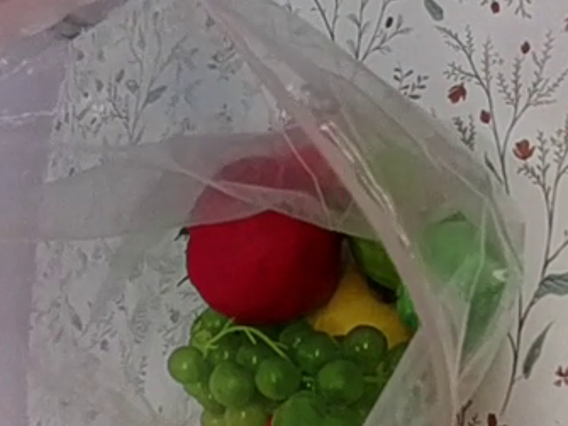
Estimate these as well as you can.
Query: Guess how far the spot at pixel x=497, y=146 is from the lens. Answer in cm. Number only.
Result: 30.2
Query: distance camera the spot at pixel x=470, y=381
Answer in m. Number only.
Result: 0.279
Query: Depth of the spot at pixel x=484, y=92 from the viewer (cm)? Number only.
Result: 31.4
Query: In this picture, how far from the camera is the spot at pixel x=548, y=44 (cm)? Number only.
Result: 29.0
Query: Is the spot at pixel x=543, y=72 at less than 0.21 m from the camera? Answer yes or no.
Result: No.
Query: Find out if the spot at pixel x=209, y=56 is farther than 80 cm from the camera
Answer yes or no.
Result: No.
